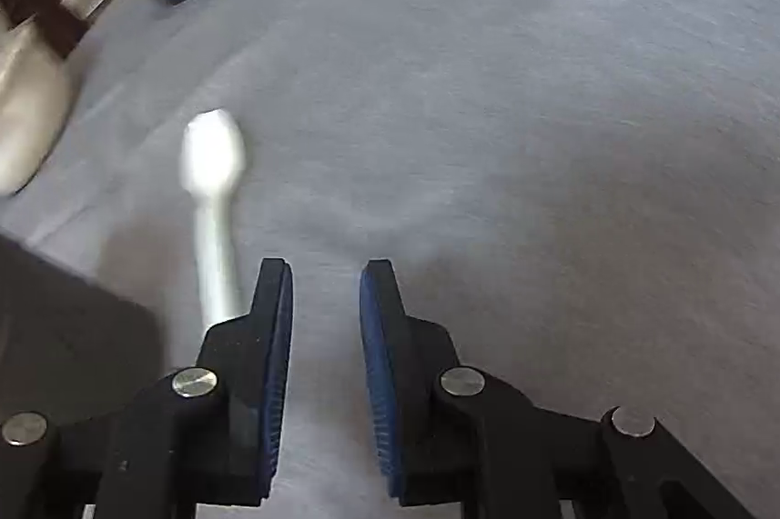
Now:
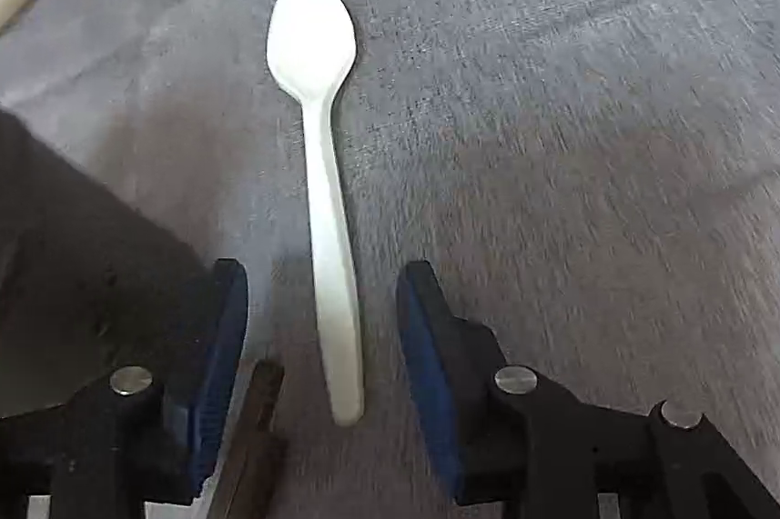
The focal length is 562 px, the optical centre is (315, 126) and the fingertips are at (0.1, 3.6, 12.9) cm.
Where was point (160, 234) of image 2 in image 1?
[143, 317]
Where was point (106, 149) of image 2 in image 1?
[102, 260]
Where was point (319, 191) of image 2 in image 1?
[215, 277]
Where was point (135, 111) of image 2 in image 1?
[117, 230]
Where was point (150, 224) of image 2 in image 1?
[137, 310]
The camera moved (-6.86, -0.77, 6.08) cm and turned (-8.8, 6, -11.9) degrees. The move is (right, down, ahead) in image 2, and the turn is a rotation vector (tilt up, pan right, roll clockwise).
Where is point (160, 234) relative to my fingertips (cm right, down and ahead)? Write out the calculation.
Match in image 1: (143, 317)
Lens distortion: too large to triangulate
Depth: about 14.1 cm
Right of the camera: about -4.1 cm
Down from the camera: about 2.8 cm
From the fingertips = (right, down, depth) - fingertips = (-4.1, 2.8, 14.1) - (0.1, 3.6, 12.9) = (-4.2, -0.8, 1.2) cm
Is that point where the fingertips would close? maybe
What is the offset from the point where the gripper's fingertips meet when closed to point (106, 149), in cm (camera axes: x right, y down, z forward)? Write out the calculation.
Match in image 1: (102, 260)
Lens distortion: too large to triangulate
Depth: about 22.0 cm
Right of the camera: about -8.6 cm
Down from the camera: about 0.9 cm
From the fingertips = (right, down, depth) - fingertips = (-8.6, 0.9, 22.0) - (0.1, 3.6, 12.9) = (-8.7, -2.7, 9.1) cm
Is that point where the fingertips would close? no
